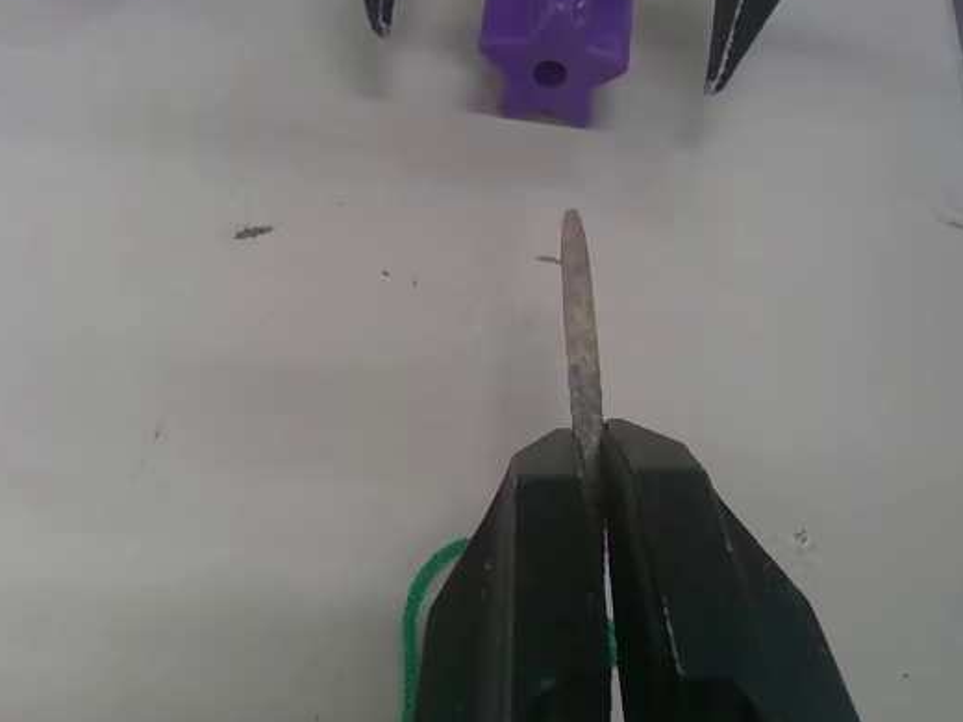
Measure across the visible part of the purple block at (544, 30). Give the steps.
Real size: about 3.1 cm
Endpoints: (482, 25), (630, 37)
Size in the image = sqrt((630 - 482)^2 + (37 - 25)^2) = 148 px
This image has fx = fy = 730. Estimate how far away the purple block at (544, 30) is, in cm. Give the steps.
Distance = focal length * real size / size in the image = 730 * 3.1 / 148 = 15.3 cm
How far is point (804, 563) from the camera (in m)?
0.128
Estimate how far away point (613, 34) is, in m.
0.154
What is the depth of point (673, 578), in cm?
6.6
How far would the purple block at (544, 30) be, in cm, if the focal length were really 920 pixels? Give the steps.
Distance = focal length * real size / size in the image = 920 * 3.1 / 148 = 19.3 cm
